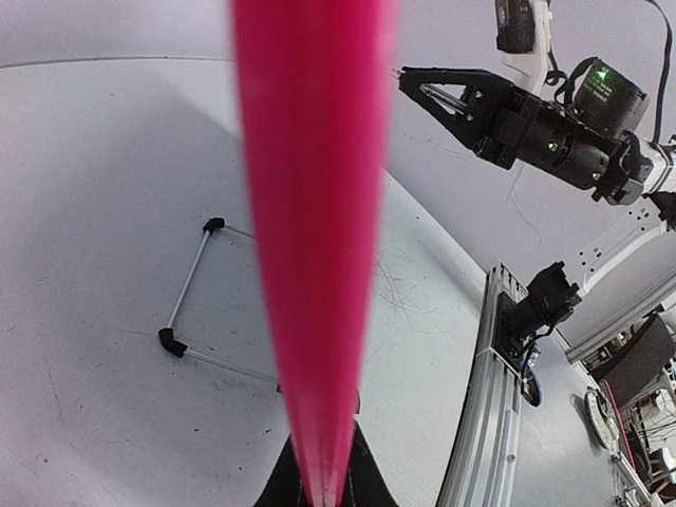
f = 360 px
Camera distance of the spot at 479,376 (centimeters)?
45.0 centimeters

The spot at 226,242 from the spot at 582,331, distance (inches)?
32.1 inches

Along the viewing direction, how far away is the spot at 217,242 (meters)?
0.345 meters

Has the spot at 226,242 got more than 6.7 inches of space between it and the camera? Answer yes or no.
Yes

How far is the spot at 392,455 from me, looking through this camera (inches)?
11.6 inches

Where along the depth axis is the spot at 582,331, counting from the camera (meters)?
0.698 meters

